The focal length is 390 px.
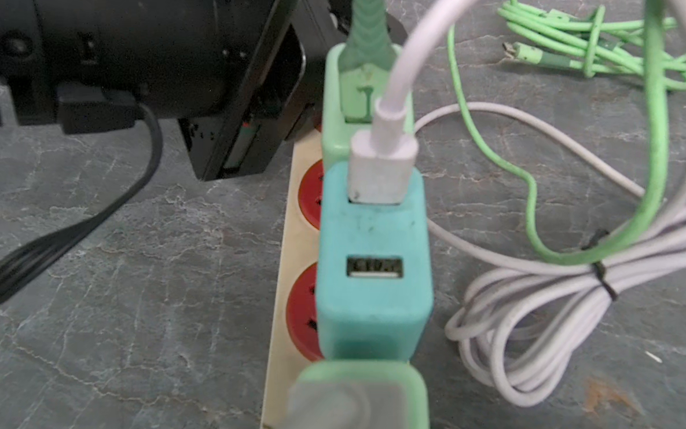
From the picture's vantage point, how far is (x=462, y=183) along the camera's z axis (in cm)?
18.8

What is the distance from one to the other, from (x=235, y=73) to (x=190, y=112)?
2.1 centimetres

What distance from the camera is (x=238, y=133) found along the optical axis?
143mm

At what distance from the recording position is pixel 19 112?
0.10m

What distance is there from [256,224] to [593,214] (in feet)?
0.51

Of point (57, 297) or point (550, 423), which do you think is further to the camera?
point (57, 297)

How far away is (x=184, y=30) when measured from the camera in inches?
4.29

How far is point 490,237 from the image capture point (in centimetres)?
17.2

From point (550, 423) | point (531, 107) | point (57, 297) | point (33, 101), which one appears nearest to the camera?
point (33, 101)

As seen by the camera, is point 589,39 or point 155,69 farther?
point 589,39

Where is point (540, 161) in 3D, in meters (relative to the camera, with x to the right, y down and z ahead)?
(0.098, -0.024, 0.189)

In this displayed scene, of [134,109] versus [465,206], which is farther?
[465,206]

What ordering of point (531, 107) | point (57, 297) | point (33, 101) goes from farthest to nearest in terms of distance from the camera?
1. point (531, 107)
2. point (57, 297)
3. point (33, 101)

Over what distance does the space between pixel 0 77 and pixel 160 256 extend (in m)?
0.10

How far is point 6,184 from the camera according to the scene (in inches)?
8.62

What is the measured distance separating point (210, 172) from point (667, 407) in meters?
0.19

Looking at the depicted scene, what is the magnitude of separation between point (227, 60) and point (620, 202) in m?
0.17

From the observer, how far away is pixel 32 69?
9.4cm

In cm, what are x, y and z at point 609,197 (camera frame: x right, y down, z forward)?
(12.4, -0.7, 17.6)

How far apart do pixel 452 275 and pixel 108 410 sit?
14.6 centimetres

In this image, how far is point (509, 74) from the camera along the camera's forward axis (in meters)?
0.22

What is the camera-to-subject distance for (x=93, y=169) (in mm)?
218

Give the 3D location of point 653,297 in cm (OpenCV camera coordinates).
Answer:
(12.6, 3.1, 15.1)
